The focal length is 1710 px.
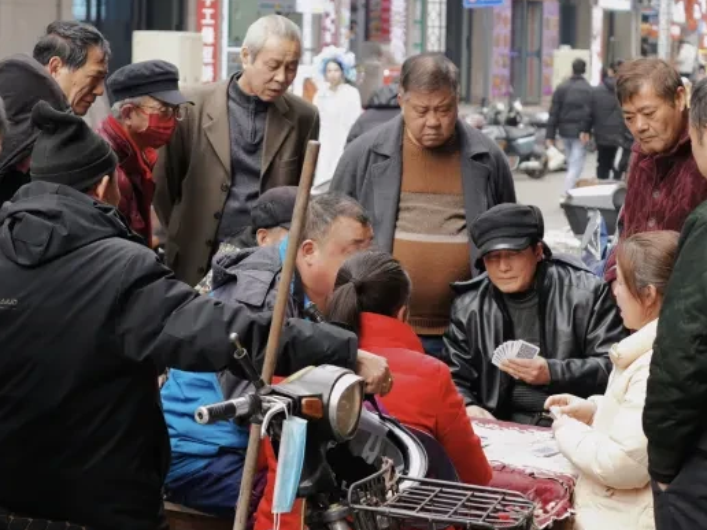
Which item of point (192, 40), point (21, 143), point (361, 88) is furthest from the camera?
point (361, 88)

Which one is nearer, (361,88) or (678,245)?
(678,245)

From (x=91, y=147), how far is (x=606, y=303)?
230 centimetres

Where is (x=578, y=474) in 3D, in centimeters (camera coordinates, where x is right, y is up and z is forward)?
(68, -63, 515)

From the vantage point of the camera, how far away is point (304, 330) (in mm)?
4070

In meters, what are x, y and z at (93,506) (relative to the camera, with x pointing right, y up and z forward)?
(-0.68, -0.63, 4.52)

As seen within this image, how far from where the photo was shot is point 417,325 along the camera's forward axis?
22.0ft

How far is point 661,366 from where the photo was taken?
3.98 m

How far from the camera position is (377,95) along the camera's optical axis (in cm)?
990

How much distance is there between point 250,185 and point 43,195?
10.3 feet

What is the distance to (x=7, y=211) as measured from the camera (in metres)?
4.55

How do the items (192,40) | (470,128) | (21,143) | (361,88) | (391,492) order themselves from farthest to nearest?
1. (361,88)
2. (192,40)
3. (470,128)
4. (21,143)
5. (391,492)

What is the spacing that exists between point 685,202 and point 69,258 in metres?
2.70

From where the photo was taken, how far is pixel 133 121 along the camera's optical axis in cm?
703

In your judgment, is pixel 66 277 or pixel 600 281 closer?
pixel 66 277

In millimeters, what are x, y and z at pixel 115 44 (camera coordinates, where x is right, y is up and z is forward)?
(-3296, 3063, 23916)

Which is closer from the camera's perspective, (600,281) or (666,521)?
(666,521)

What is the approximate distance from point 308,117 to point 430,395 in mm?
3279

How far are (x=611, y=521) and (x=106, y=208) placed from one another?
1745mm

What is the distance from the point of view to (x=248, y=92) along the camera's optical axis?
25.0 ft

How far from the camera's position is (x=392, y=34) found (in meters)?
31.7

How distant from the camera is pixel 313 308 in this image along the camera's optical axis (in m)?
5.02

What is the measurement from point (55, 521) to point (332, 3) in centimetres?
2457
